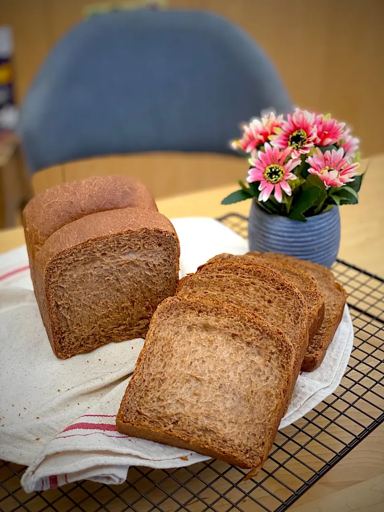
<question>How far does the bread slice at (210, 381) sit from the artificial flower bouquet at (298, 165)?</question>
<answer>~0.250 meters</answer>
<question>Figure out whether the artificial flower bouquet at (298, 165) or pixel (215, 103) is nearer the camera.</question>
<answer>the artificial flower bouquet at (298, 165)</answer>
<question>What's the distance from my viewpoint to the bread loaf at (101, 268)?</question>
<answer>~0.772 meters</answer>
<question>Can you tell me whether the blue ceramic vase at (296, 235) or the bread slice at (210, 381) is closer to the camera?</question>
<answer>the bread slice</answer>
